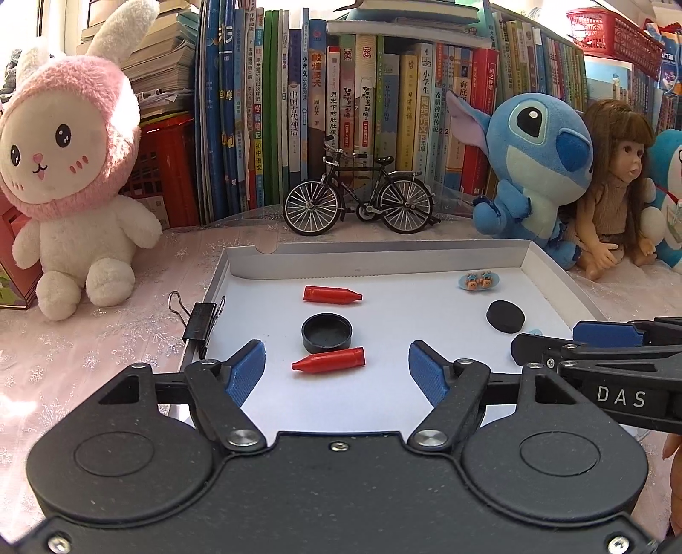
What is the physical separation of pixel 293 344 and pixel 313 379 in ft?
0.11

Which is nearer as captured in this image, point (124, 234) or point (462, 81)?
point (124, 234)

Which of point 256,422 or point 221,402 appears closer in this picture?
point 221,402

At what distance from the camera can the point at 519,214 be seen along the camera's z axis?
0.29 meters

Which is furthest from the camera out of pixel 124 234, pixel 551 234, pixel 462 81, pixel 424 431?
pixel 462 81

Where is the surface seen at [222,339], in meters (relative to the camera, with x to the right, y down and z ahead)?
(-0.082, 0.050, 0.211)

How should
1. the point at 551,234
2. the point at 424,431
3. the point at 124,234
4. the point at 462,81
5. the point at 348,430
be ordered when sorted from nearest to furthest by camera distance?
the point at 424,431 → the point at 348,430 → the point at 124,234 → the point at 551,234 → the point at 462,81

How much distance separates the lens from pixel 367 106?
0.35 m

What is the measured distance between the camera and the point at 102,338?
0.20 meters

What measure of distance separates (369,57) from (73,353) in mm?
423

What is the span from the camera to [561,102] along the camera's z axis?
9.75 inches

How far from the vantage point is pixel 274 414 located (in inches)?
6.57

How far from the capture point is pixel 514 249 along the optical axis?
11.33 inches

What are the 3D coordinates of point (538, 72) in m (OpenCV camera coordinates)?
(0.305, -0.299, 0.343)

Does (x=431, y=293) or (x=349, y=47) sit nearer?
(x=431, y=293)

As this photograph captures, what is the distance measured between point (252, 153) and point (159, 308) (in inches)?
8.02

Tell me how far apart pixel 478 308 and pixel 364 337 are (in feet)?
0.34

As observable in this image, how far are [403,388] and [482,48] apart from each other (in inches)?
15.15

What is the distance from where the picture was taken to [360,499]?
0.142 feet

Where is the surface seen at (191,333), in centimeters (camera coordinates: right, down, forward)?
(-8.8, 3.9, 17.4)

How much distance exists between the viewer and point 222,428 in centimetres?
6.1

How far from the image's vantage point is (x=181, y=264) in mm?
290

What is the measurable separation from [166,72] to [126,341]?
0.852ft
